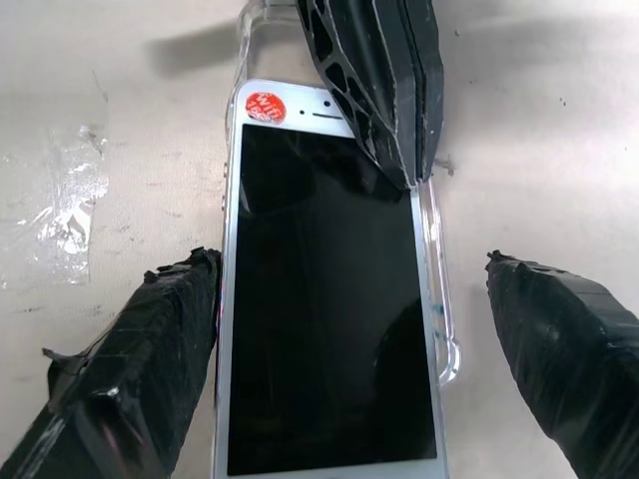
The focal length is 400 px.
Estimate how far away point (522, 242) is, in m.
0.123
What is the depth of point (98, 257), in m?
0.106
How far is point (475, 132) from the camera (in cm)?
13.0
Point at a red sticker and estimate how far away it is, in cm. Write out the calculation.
Position in the image: (265, 105)
Opposite edges: (246, 102), (285, 109)
Size in the image = sqrt((285 - 246)^2 + (109 - 102)^2) = 40 px
True size ≈ 1.2 cm
Distance = focal length * true size / size in the image = 400 * 1.2 / 40 = 12.0 cm
